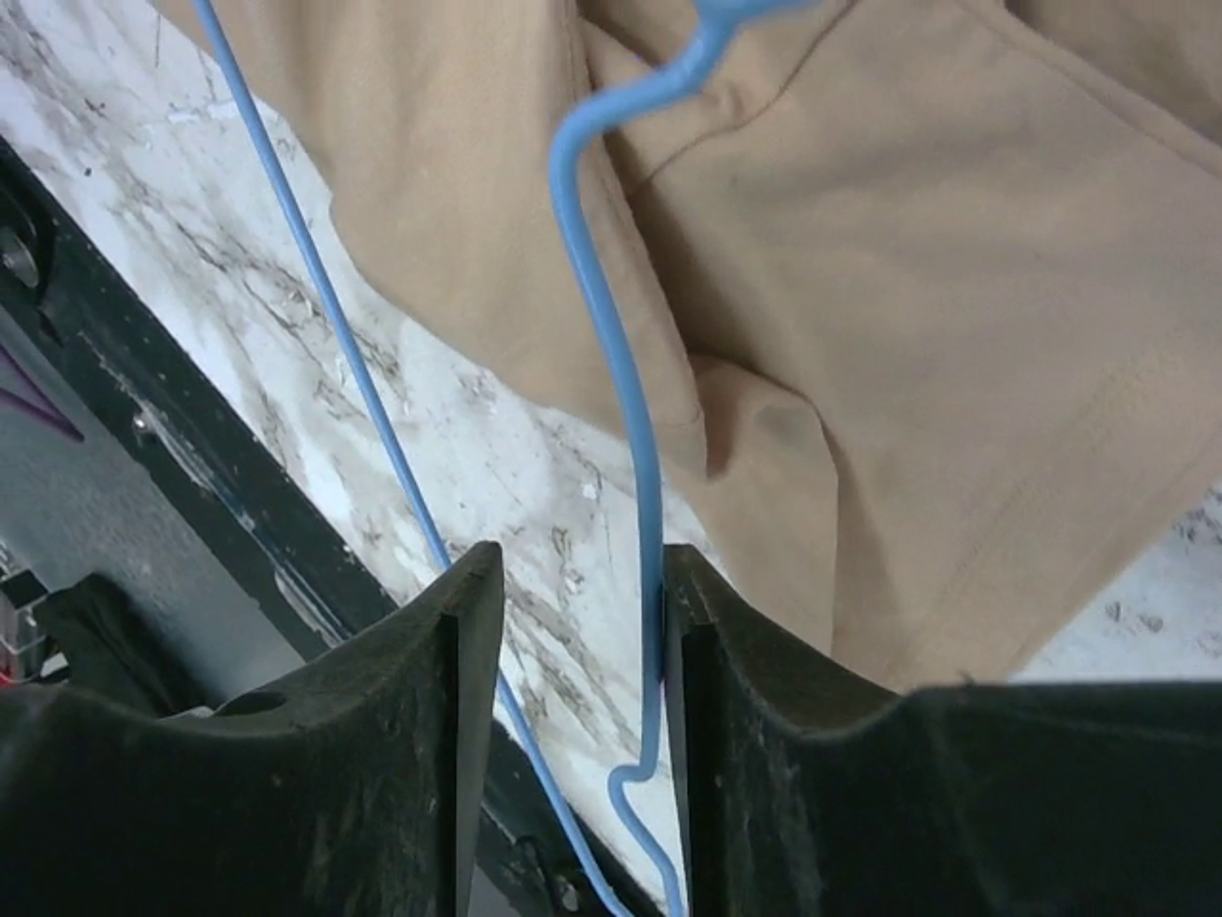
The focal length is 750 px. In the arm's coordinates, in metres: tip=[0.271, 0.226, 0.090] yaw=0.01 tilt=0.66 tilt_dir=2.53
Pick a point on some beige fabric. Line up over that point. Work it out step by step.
Beige fabric: at (913, 258)
Where the gripper would land: (669, 471)
Offset right in the picture ≈ 0.045 m
Offset up in the picture ≈ 0.055 m
Picture right, in the arm's axes = (cos(yaw), sin(yaw)) = (cos(0.01), sin(0.01)) = (1.000, 0.010)
Picture up, in the arm's axes = (-sin(yaw), cos(yaw)) = (-0.010, 1.000)
Move = offset right × picture right + offset up × picture up = 0.045 × (1.000, 0.010) + 0.055 × (-0.010, 1.000) = (0.044, 0.055) m
Goal = tip + move = (0.271, 0.226) + (0.044, 0.055) = (0.315, 0.281) m
Distance to move = √(0.044² + 0.055²) = 0.070 m
Lined up to begin with (within 0.02 m)? 0.070 ≥ 0.02, so no
